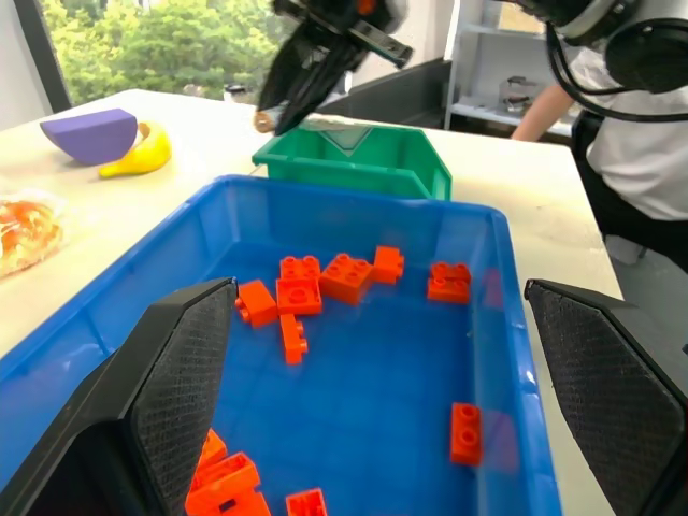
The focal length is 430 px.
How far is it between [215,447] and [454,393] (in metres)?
0.134

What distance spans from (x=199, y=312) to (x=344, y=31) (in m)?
0.253

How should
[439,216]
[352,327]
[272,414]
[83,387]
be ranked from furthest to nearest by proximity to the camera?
1. [439,216]
2. [352,327]
3. [272,414]
4. [83,387]

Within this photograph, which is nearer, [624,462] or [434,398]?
[624,462]

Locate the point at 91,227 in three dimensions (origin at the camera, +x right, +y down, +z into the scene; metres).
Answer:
(-0.244, -0.036, 0.401)

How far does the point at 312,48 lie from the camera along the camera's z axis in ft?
0.957

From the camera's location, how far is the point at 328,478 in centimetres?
20.6

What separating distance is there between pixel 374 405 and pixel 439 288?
0.110 metres

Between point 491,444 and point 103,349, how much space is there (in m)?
0.211

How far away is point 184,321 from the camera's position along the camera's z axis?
7.3 centimetres

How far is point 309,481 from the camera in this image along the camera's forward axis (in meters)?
0.205

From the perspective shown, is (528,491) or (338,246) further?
(338,246)

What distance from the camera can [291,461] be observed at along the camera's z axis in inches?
8.37

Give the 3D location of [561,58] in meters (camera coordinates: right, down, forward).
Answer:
(0.171, -0.164, 0.333)

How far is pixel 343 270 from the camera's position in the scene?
0.312 meters

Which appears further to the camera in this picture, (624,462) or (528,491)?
(528,491)

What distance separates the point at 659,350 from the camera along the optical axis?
6.5cm

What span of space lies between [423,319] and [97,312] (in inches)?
7.94

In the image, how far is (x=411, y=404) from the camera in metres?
0.241

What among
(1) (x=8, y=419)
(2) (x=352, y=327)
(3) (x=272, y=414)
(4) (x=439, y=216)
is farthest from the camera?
(4) (x=439, y=216)

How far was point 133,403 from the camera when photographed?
2.27 inches

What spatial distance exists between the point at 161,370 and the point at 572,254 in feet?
1.326

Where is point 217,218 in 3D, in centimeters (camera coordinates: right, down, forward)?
(-10.5, -3.7, 34.5)
